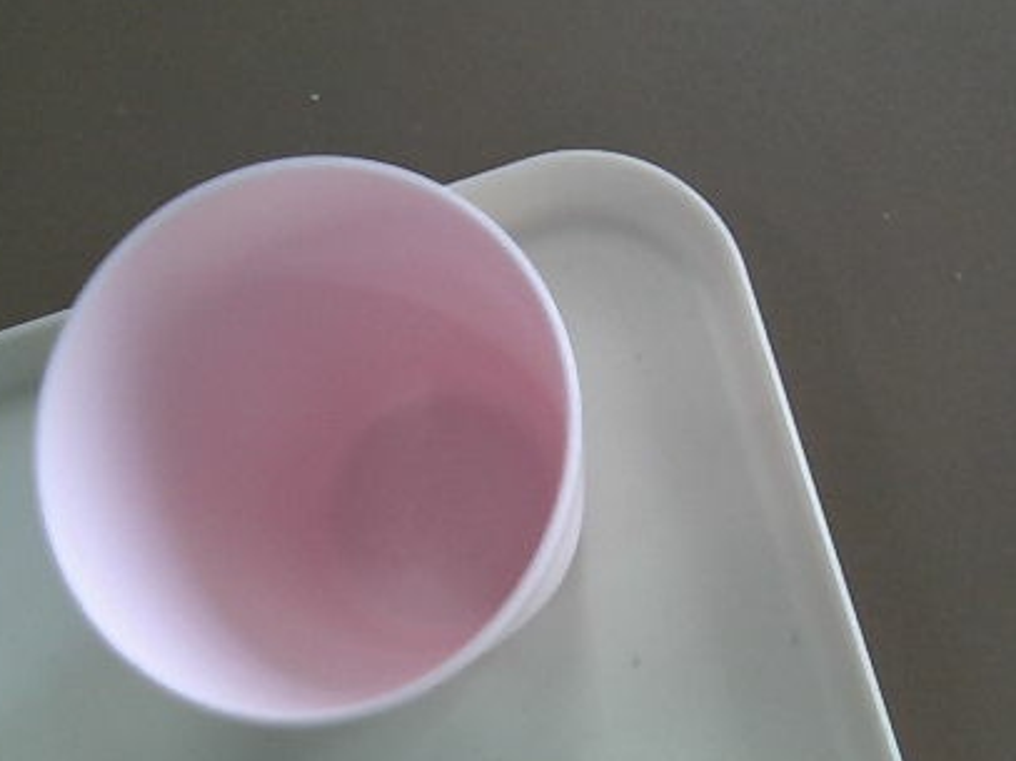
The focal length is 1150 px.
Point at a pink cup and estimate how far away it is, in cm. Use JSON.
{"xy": [308, 440], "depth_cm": 23.0}
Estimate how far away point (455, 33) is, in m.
0.25
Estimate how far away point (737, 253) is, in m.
0.23
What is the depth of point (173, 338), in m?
0.18
